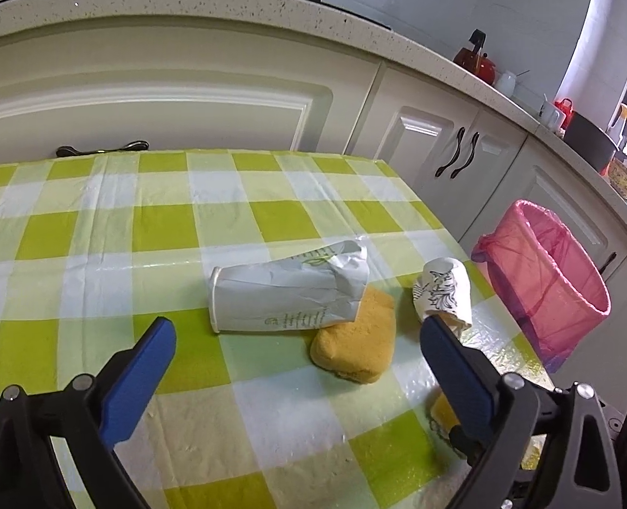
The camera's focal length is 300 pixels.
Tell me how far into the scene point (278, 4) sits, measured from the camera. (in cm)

22.8 cm

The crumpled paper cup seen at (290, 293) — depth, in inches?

6.3 in

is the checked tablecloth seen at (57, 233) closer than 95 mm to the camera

nope

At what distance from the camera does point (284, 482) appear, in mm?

132 mm

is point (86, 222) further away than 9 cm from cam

yep

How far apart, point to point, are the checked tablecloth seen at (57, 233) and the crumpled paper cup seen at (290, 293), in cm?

21.0 cm

